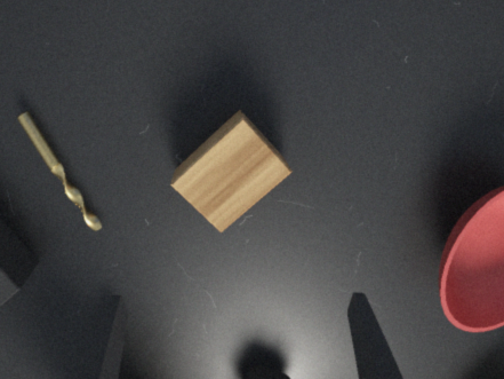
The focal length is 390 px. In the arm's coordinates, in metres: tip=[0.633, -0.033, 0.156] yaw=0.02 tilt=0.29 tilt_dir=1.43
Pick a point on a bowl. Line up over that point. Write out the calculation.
Bowl: pixel (502, 255)
Spot straight below the gripper: (229, 209)
Gap right in the picture ≈ 0.182 m
Gap up in the picture ≈ -0.047 m
Picture right, in the arm's axes = (cos(yaw), sin(yaw)) = (cos(0.02), sin(0.02)) = (1.000, 0.020)
Picture up, in the arm's axes = (-sin(yaw), cos(yaw)) = (-0.020, 1.000)
Move = gap right * picture right + gap up * picture up = 0.182 * (1.000, 0.020) + (-0.047) * (-0.020, 1.000) = (0.183, -0.043) m
Target = tip + move = (0.633, -0.033) + (0.183, -0.043) = (0.816, -0.076) m
Distance to move = sqrt(0.183^2 + (-0.043)^2) = 0.188 m
Lined up to begin with (within 0.02 m)? 0.188 >= 0.02, so no
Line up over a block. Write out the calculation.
Block: pixel (230, 172)
Spot straight below the gripper: (229, 209)
Gap right in the picture ≈ 0.000 m
Gap up in the picture ≈ 0.017 m
Picture right, in the arm's axes = (cos(yaw), sin(yaw)) = (cos(0.02), sin(0.02)) = (1.000, 0.020)
Picture up, in the arm's axes = (-sin(yaw), cos(yaw)) = (-0.020, 1.000)
Move = gap right * picture right + gap up * picture up = 0.000 * (1.000, 0.020) + 0.017 * (-0.020, 1.000) = (0.000, 0.017) m
Target = tip + move = (0.633, -0.033) + (0.000, 0.017) = (0.633, -0.016) m
Distance to move = sqrt(0.000^2 + 0.017^2) = 0.017 m
Lined up to begin with (within 0.02 m)? 0.017 < 0.02, so yes
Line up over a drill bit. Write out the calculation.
Drill bit: pixel (56, 167)
Spot straight below the gripper: (229, 209)
Gap right in the picture ≈ -0.087 m
Gap up in the picture ≈ 0.018 m
Picture right, in the arm's axes = (cos(yaw), sin(yaw)) = (cos(0.02), sin(0.02)) = (1.000, 0.020)
Picture up, in the arm's axes = (-sin(yaw), cos(yaw)) = (-0.020, 1.000)
Move = gap right * picture right + gap up * picture up = -0.087 * (1.000, 0.020) + 0.018 * (-0.020, 1.000) = (-0.087, 0.016) m
Target = tip + move = (0.633, -0.033) + (-0.087, 0.016) = (0.546, -0.017) m
Distance to move = sqrt((-0.087)^2 + 0.016^2) = 0.088 m
Lined up to begin with (within 0.02 m)? 0.088 >= 0.02, so no
